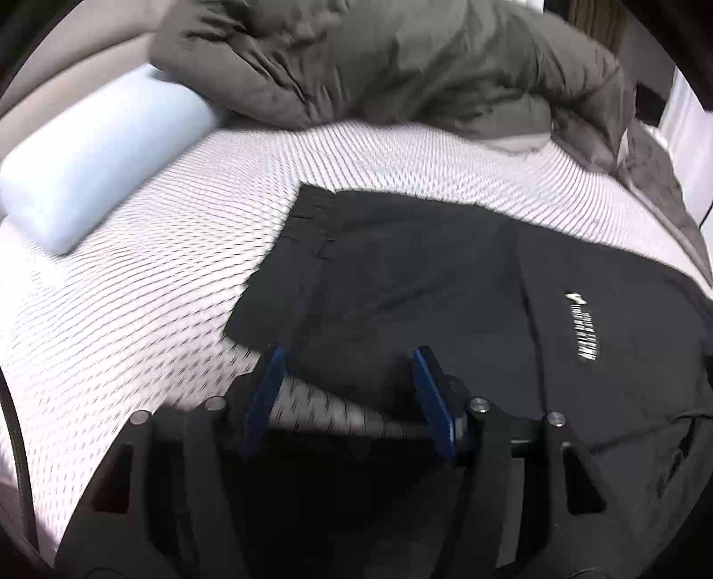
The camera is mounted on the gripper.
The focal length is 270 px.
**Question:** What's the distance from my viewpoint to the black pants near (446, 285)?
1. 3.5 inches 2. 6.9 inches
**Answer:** 2

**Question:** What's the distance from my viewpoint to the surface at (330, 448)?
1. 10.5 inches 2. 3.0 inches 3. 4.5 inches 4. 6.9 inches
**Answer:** 3

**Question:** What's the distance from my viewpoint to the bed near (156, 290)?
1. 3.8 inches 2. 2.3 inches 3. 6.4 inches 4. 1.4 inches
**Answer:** 3

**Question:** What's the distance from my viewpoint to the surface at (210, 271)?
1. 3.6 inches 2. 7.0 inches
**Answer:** 2

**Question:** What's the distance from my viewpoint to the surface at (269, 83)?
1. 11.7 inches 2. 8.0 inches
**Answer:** 1

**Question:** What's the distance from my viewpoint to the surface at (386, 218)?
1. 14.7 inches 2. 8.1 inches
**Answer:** 2

